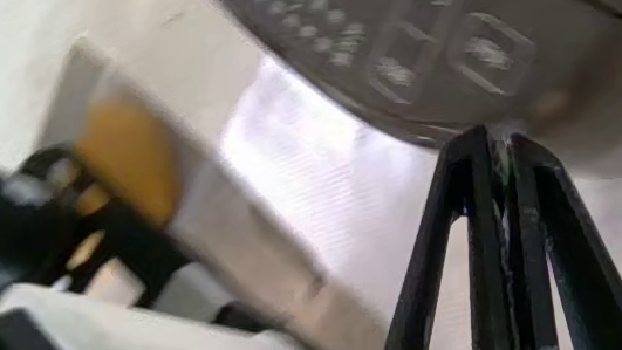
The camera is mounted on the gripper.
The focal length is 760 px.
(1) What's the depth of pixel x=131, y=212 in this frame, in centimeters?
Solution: 63.7
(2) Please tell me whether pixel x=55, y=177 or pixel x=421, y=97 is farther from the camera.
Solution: pixel x=55, y=177
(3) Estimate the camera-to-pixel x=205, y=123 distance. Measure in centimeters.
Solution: 60.2
